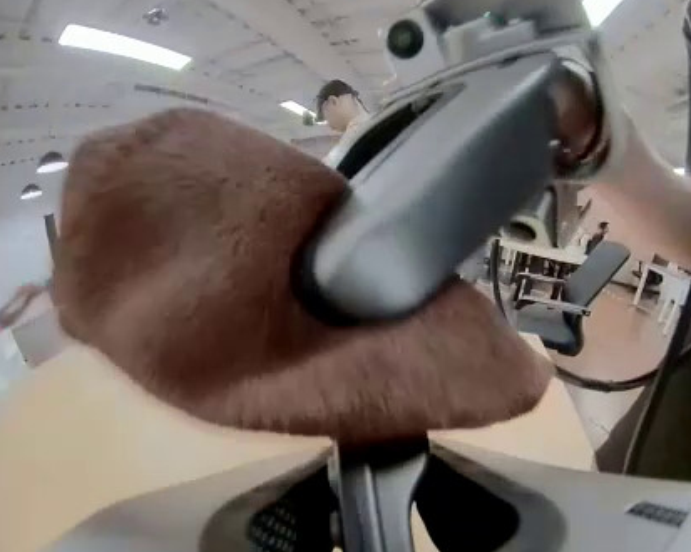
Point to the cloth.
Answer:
(221,283)

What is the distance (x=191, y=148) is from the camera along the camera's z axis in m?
0.077

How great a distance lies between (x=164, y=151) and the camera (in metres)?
0.075

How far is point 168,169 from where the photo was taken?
0.075 meters

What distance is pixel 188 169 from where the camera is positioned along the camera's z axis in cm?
7.6
